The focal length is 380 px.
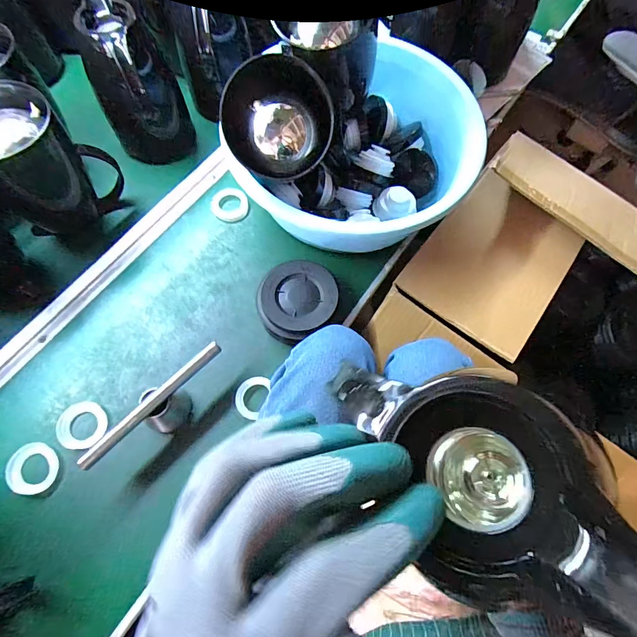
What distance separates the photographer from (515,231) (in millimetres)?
608

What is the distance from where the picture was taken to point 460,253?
588 millimetres

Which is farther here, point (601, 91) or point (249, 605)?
point (601, 91)

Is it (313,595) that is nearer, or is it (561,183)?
(313,595)

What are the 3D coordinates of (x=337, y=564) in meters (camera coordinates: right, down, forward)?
(0.006, 0.078, 0.119)

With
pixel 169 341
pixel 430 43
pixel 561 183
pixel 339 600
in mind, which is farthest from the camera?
pixel 430 43

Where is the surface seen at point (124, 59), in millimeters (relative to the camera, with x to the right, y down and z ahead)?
(-258, -346, 512)

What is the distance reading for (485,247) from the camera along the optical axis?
596 millimetres

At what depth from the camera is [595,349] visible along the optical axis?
0.621 m

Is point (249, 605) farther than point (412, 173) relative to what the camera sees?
No

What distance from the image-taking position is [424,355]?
418 mm

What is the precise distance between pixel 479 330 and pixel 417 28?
1.848 ft

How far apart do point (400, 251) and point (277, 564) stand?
1.843 ft

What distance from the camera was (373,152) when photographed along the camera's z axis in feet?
2.025

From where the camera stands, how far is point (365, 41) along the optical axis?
489mm

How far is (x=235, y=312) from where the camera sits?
1.882ft

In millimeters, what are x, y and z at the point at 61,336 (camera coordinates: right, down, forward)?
(-373, 26, 555)

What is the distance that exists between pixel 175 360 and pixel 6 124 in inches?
14.51

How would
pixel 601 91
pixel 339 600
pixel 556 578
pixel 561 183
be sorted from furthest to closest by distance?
pixel 601 91 → pixel 561 183 → pixel 556 578 → pixel 339 600

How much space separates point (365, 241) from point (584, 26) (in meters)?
1.001

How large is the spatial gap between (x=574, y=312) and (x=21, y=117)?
0.871m

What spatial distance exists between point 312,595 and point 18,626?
0.497 metres

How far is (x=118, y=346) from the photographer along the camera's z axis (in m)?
0.547
